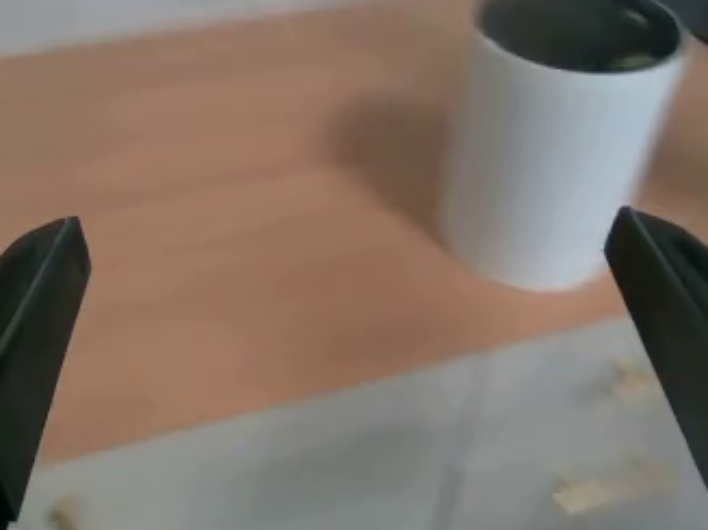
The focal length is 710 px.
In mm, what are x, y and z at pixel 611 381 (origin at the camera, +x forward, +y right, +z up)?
(742, 261, -120)

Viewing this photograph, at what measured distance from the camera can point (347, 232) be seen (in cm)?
63.0

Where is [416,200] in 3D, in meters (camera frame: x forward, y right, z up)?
(0.664, 0.056, 0.060)

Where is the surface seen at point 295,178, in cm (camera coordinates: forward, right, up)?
(68.2, -5.8, 8.4)

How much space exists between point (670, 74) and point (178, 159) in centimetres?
44.5

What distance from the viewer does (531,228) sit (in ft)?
1.80

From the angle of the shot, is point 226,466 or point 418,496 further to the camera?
point 418,496

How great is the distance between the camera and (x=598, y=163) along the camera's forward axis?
50.0cm

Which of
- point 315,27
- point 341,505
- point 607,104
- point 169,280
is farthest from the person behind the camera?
point 315,27

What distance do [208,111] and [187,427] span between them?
39.5 centimetres

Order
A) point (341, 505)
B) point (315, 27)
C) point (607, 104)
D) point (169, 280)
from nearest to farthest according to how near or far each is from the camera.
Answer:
point (607, 104)
point (169, 280)
point (341, 505)
point (315, 27)

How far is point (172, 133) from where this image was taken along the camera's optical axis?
730 mm

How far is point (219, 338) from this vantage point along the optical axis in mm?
541

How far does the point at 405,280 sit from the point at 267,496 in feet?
0.85

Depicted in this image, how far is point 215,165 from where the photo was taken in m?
0.69

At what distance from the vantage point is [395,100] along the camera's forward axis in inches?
30.84

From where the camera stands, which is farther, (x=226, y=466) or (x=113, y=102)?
(x=113, y=102)

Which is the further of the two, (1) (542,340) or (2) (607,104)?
(1) (542,340)

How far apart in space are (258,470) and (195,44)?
53.4 centimetres

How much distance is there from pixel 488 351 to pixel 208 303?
23.3cm

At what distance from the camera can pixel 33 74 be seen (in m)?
0.81

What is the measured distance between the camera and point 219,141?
723 millimetres

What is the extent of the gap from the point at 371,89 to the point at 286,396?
41.5 cm
